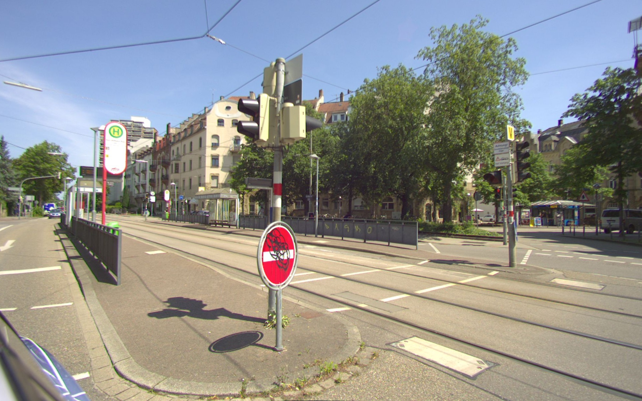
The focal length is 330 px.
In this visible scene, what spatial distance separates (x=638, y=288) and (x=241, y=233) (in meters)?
20.4

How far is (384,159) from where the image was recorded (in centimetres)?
2308

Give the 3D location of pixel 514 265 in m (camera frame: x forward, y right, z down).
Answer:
(10.65, 6.34, 2.04)

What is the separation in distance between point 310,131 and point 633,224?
108 ft

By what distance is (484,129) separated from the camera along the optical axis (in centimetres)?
1858

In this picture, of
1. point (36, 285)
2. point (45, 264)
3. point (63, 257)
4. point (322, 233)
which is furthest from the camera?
point (322, 233)

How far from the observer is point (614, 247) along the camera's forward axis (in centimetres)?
1884

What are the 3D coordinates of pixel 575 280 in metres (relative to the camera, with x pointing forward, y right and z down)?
(8.09, 6.30, 1.92)

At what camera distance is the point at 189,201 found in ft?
207

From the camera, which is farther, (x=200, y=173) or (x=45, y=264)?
(x=200, y=173)

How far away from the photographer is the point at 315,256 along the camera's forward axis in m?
12.7

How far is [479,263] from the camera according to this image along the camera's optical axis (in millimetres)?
11204

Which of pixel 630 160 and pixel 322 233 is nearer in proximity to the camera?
pixel 322 233

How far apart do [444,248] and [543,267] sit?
7.64 meters

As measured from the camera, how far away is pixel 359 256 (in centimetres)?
1203

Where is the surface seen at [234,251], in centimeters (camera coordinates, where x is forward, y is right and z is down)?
(1417, -348, 217)

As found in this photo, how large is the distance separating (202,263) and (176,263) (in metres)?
1.19

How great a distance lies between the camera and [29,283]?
7534 mm

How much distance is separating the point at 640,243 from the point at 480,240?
10.5m

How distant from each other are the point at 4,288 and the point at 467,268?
11217 millimetres

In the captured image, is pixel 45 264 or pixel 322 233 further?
pixel 322 233

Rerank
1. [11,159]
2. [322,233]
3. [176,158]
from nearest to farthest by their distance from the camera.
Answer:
[322,233] → [11,159] → [176,158]

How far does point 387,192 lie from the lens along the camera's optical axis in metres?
25.9
